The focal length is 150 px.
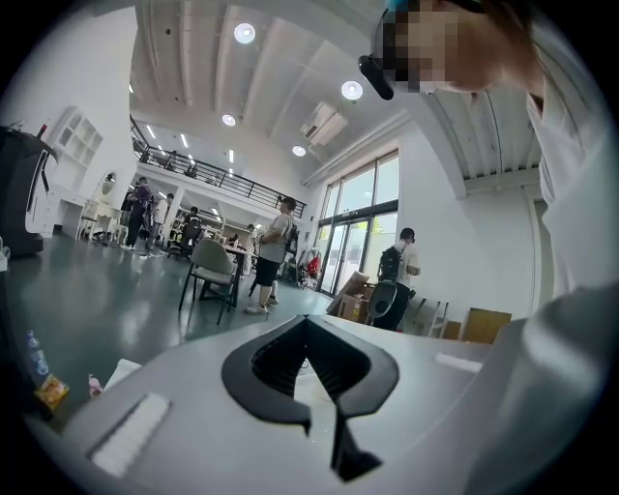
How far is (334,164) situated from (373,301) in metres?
5.318

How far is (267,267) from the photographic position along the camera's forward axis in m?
1.806

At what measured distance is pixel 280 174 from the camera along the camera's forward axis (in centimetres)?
646.3

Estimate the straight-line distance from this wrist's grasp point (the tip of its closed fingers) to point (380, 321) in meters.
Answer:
2.032

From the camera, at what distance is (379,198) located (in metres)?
3.724

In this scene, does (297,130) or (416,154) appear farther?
(297,130)

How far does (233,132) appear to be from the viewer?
5.114 m

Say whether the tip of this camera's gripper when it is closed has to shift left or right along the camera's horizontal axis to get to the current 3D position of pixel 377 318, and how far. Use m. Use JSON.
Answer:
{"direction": "right", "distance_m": 0.911}

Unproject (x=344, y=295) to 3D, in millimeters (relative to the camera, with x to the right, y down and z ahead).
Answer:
(678, 903, 2498)

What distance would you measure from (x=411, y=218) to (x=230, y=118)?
20.164ft

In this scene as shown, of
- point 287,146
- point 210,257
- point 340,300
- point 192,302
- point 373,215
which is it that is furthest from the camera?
point 287,146

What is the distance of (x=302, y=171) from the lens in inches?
272.91

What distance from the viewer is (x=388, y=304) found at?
1.548m

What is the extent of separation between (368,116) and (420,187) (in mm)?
3174

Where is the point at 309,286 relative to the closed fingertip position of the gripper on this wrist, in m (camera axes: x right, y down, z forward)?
(0.063, 1.397, 4.868)

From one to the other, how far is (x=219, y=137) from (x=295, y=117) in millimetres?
3386

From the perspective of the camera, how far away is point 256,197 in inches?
238.59

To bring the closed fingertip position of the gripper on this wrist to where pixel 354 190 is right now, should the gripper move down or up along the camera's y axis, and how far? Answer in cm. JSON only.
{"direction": "up", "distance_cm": 196.4}

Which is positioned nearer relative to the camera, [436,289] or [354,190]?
[436,289]

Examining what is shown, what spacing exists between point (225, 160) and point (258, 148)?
171.6 centimetres

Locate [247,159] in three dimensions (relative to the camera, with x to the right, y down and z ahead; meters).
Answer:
(-2.649, -3.828, 5.668)

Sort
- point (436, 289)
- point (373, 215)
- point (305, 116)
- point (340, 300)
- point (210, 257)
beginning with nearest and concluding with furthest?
point (210, 257), point (436, 289), point (340, 300), point (373, 215), point (305, 116)

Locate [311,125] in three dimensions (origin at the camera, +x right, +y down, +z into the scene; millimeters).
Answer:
(167, -4034, 4090)

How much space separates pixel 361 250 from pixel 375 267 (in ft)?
2.229

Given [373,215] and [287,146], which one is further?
[287,146]

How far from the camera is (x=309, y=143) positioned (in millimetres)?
5589

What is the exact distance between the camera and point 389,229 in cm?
326.2
